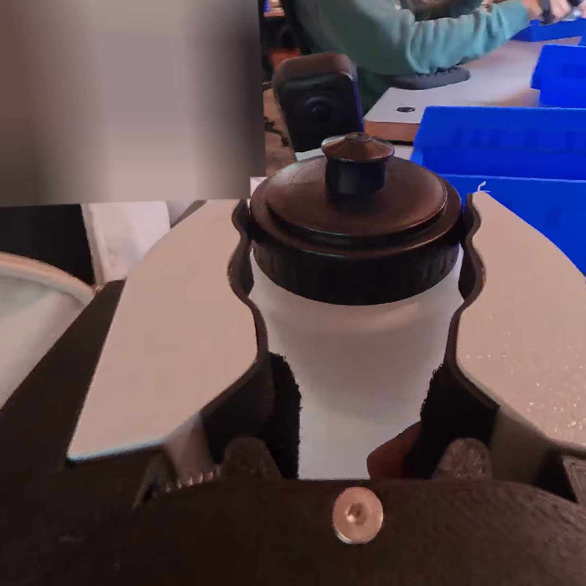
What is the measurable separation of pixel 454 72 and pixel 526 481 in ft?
3.131

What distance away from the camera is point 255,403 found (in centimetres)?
8.0

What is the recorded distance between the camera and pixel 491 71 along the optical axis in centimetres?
88.6

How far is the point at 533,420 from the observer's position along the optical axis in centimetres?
6.4

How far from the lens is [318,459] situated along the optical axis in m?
0.247

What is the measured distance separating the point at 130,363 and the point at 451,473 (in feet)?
0.176

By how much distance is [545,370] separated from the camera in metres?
0.070

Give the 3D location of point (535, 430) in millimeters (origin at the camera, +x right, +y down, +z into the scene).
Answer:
(36, 20, 63)

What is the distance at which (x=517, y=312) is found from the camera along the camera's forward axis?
0.079 meters

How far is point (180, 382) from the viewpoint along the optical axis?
7.6cm

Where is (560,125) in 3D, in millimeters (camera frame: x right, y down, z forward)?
(330, -204, 457)

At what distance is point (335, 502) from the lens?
0.186ft

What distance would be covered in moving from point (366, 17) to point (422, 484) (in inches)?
37.66

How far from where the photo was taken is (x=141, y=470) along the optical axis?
6.7 centimetres

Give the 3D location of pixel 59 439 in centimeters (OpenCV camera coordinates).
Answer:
(-3.2, 2.0, 7.1)
